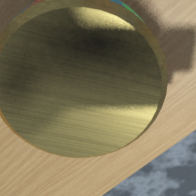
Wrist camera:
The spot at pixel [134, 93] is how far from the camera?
It's roughly 0.123 metres from the lens.
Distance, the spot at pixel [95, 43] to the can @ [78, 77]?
roughly 0.017 metres
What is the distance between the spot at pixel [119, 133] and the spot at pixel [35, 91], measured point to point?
0.047 metres or so.
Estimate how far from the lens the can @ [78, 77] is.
Somewhere near 0.118 metres.
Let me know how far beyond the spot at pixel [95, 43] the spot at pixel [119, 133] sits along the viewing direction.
About 0.022 metres further away.
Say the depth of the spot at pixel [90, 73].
It's about 0.117 metres away.
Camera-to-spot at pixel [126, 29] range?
I'd say 0.108 metres.
